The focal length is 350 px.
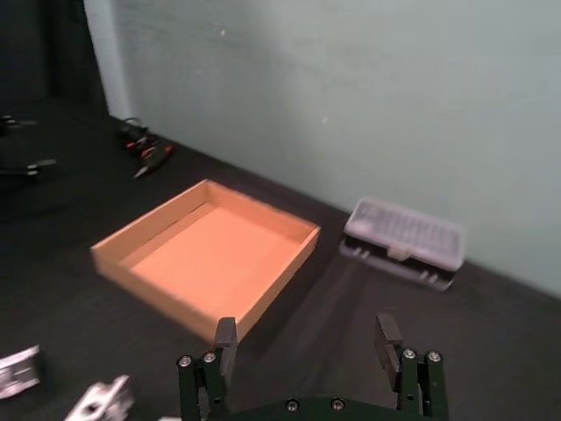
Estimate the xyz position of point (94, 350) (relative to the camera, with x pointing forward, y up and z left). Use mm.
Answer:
(337, -137, 183)

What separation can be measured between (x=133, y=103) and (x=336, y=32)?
2.510 ft

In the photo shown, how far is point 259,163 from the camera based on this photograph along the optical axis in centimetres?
100.9

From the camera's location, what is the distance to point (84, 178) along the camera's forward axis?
58.0 centimetres

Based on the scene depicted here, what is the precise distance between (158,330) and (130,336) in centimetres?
2.8

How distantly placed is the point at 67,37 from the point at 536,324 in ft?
3.92

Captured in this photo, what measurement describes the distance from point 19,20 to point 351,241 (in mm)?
915

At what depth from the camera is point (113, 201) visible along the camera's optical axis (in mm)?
538

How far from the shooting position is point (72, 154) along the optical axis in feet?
2.09

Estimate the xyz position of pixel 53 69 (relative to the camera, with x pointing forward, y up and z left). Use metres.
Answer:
(0.891, 0.369, 0.591)

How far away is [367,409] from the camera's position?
10.4 centimetres

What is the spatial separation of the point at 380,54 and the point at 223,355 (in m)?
0.72

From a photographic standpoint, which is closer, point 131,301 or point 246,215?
point 131,301

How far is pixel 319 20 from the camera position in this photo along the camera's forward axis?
2.412 ft

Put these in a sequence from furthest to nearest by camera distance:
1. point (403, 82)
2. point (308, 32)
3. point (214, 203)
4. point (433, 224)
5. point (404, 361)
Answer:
point (308, 32) → point (403, 82) → point (214, 203) → point (433, 224) → point (404, 361)

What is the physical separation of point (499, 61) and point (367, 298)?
49.6 cm

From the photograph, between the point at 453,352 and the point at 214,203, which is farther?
the point at 214,203

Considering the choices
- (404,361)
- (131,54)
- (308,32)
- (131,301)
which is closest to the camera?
(404,361)

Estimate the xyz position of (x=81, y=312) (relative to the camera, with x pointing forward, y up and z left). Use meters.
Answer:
(0.370, -0.110, 0.214)

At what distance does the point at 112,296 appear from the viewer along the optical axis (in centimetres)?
39.2

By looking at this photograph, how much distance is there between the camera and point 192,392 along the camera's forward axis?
0.406ft

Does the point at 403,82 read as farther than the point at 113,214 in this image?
Yes

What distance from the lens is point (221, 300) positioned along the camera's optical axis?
1.331 feet
